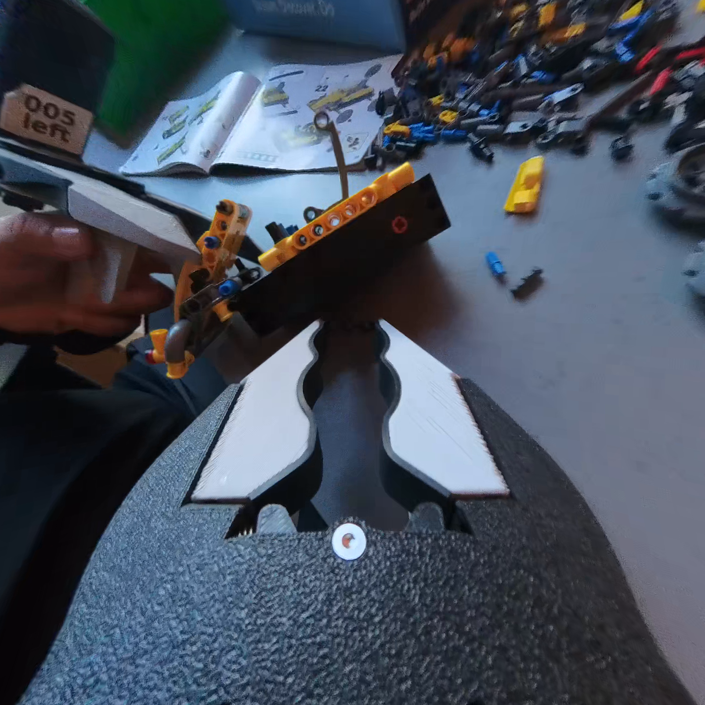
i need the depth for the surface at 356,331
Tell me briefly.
Close to 17.3cm.
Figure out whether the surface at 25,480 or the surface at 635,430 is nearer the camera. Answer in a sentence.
The surface at 635,430 is in front.
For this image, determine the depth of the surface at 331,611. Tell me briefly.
Roughly 4.3cm from the viewpoint.
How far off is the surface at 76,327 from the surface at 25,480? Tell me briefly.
9.5cm or so.
